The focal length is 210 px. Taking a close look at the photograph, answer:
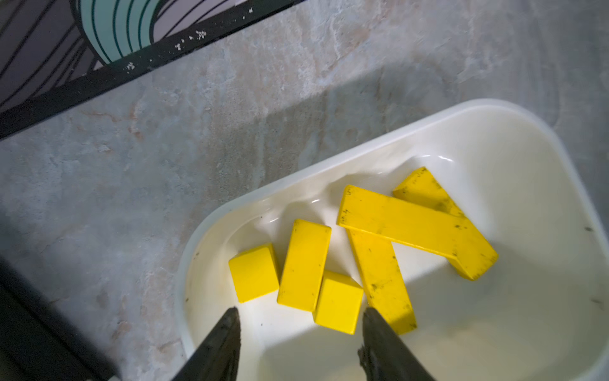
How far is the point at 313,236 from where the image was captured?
156 millimetres

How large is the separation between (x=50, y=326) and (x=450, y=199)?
1.077 ft

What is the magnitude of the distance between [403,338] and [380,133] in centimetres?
16.5

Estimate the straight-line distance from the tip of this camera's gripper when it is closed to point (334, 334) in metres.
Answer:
0.11

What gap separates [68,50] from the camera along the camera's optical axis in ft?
0.63

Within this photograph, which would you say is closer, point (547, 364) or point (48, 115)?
point (547, 364)

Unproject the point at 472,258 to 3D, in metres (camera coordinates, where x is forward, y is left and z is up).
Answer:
(0.171, -0.138, -0.048)

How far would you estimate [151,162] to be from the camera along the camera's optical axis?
0.622ft

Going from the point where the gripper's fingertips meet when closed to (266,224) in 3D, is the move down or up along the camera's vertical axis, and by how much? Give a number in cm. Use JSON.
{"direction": "up", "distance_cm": 2.6}

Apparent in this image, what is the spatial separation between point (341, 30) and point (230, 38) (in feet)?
0.34

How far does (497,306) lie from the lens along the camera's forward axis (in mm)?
170

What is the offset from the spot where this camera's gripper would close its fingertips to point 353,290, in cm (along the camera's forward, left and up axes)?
(5.8, -3.8, -1.4)

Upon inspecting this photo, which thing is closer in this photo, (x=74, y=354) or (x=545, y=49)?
(x=74, y=354)

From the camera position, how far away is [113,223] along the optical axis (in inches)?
7.29

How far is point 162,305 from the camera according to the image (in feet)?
0.59

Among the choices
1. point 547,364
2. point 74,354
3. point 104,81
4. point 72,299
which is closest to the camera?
point 547,364

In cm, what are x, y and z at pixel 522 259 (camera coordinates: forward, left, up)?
(16.2, -16.9, -4.6)

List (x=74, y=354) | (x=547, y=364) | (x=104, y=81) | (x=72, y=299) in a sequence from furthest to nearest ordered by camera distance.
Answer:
1. (x=104, y=81)
2. (x=72, y=299)
3. (x=74, y=354)
4. (x=547, y=364)

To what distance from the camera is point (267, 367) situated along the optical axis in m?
0.17

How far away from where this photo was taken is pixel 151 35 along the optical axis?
0.21 m

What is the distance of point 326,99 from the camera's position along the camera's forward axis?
196mm

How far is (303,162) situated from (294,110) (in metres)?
0.05

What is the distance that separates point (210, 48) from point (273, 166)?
0.12m

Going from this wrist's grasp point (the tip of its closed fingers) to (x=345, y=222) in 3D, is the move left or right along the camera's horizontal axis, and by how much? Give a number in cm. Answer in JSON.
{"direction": "right", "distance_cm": 3.2}

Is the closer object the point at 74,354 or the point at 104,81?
the point at 74,354

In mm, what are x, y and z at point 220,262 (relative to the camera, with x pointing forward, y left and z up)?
(161, 60, -48)
